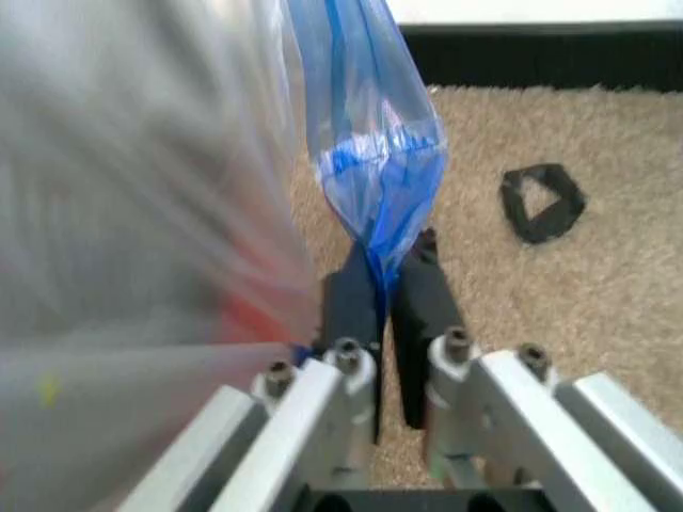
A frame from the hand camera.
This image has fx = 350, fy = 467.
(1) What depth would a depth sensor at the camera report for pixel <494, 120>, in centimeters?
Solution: 33.8
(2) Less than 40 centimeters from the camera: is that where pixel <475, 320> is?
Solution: Yes
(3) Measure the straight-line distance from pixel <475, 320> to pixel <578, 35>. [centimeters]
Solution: 22.2
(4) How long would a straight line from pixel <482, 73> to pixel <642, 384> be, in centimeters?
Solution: 24.3
